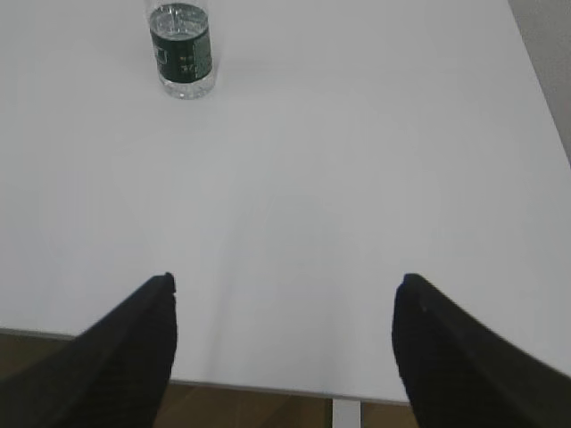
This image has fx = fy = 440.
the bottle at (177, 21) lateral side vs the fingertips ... Left
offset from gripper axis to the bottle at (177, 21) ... 3.6 in left, 2.1 in up
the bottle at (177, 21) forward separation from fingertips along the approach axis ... 13.4 in
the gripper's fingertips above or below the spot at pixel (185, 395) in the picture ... Above
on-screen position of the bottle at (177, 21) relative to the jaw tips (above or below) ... Above
